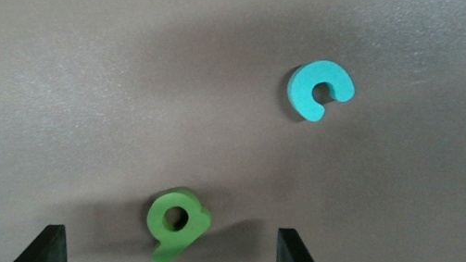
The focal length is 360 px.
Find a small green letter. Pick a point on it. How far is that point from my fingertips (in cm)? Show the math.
Where the fingertips would meet: pixel (172, 245), depth ≈ 16.4 cm
Small green letter: pixel (174, 239), depth ≈ 15.7 cm
Forward = object depth − fingertip depth = 15.7 − 16.4 = -0.7 cm
Right of the fingertips ≈ 0.2 cm
Down from the fingertips ≈ -0.5 cm
Total distance = √(forward² + right² + down²) = √((-0.7)² + 0.2² + (-0.5)²) = 0.9 cm
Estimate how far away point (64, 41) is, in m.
0.157
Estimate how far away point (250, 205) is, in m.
0.161
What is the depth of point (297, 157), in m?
0.159
